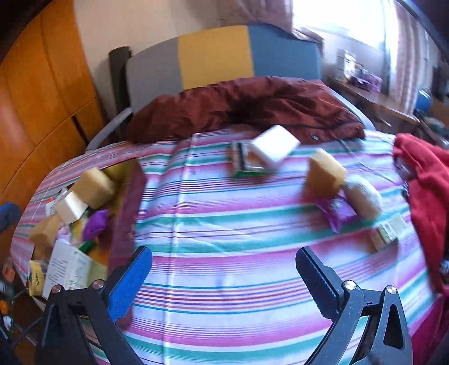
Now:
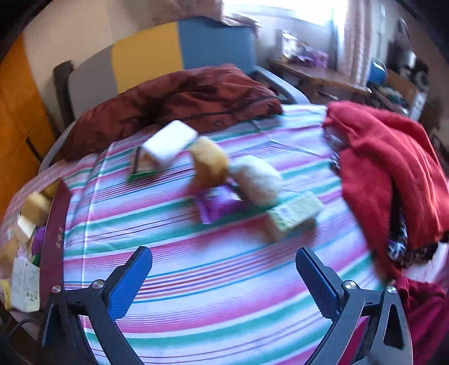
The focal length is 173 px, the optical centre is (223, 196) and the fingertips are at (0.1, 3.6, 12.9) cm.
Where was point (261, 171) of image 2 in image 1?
[371, 190]
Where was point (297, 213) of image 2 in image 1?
[394, 230]
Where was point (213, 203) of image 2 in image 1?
[339, 213]
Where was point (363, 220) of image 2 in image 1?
[424, 242]
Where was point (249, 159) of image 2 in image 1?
[358, 177]
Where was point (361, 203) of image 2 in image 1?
[424, 228]
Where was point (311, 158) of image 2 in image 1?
[389, 184]
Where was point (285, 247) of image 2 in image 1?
[381, 258]
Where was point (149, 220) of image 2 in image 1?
[264, 223]
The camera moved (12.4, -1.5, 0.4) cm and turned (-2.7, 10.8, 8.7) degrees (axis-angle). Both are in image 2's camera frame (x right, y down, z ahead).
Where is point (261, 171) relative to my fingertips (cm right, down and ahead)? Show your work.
Same point in image 1: (371, 190)
Lens distortion: too large to triangulate
Estimated depth ≈ 21.4 cm
Right of the camera ≈ 4.8 cm
Down from the camera ≈ -3.3 cm
Offset = (right, down, depth) - fingertips = (4.8, -3.3, 21.4) - (0.1, 3.6, 12.9) = (4.7, -6.9, 8.5) cm
Between the fingers? no
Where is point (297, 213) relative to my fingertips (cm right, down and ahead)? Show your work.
Same point in image 1: (394, 230)
Lens distortion: too large to triangulate
Estimated depth ≈ 18.6 cm
Right of the camera ≈ 8.5 cm
Down from the camera ≈ 2.0 cm
Offset = (right, down, depth) - fingertips = (8.5, 2.0, 18.6) - (0.1, 3.6, 12.9) = (8.4, -1.6, 5.7) cm
Between the fingers? no
